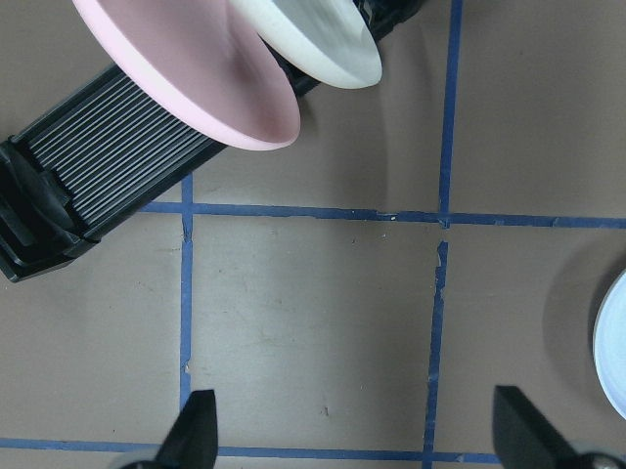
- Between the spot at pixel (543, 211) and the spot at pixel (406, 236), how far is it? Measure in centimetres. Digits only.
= 13.3
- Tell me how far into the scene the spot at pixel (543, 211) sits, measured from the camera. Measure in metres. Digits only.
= 0.433
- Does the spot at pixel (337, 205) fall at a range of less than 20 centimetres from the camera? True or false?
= false
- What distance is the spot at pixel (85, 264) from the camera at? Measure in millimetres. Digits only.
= 432
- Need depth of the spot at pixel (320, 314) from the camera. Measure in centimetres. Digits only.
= 44.1
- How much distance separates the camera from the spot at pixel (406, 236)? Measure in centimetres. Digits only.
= 43.3
